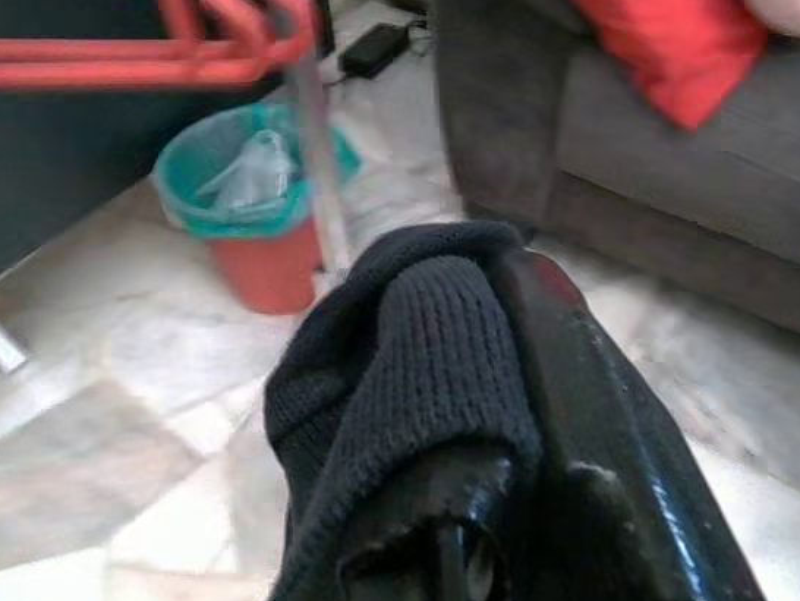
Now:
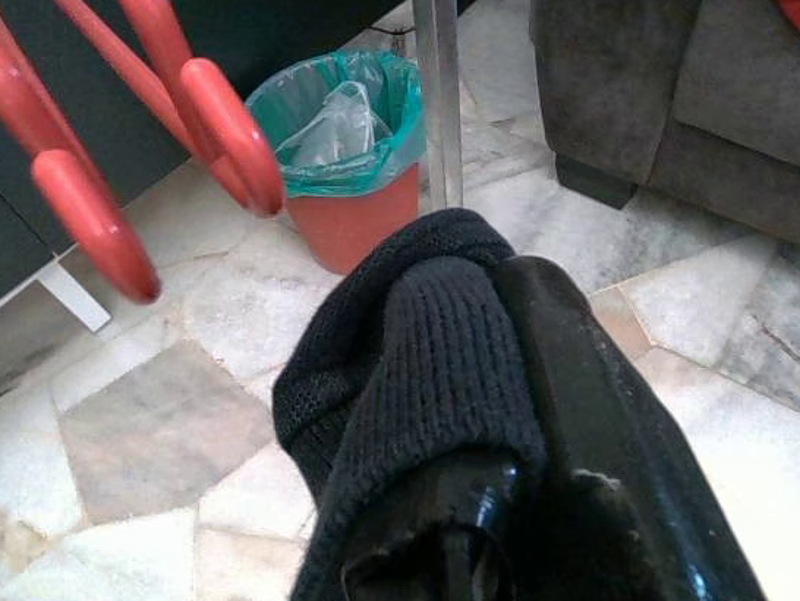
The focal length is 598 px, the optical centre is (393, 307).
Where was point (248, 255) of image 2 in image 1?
[169, 295]
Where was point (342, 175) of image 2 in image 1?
[257, 216]
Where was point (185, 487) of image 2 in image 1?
[97, 526]
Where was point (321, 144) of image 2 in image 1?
[238, 188]
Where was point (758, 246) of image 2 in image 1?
[640, 283]
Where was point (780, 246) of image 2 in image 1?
[658, 283]
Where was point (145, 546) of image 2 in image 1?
[53, 588]
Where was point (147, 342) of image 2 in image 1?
[63, 382]
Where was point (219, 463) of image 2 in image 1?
[133, 501]
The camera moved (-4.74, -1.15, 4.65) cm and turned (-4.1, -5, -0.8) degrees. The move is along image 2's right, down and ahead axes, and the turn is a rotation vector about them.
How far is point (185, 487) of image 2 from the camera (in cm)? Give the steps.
In image 1: (97, 526)
Lens distortion: small
With the camera's turn undone = (97, 526) rotated by (4.1, 5, 0.8) degrees = (163, 468)
Parallax in x = 163 − 185 = -22 px
Pixels from centre = 163 − 393 = -230 px
Depth = (focal length × move right − pixels from centre × move ahead) / parallax = (598 × (-4.74) − (-230) × 4.65) / (-22) = (-2834.52 − (-1069.5)) / (-22) = -1765.02 / (-22) = 80.2 cm
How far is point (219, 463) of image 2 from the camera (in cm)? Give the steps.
In image 1: (133, 501)
Lens distortion: small
With the camera's turn undone = (133, 501) rotated by (4.1, 5, 0.8) degrees = (195, 446)
Parallax in x = 195 − 219 = -24 px
Pixels from centre = 195 − 393 = -198 px
Depth = (focal length × move right − pixels from centre × move ahead) / parallax = (598 × (-4.74) − (-198) × 4.65) / (-24) = (-2834.52 − (-920.7)) / (-24) = -1913.82 / (-24) = 79.7 cm
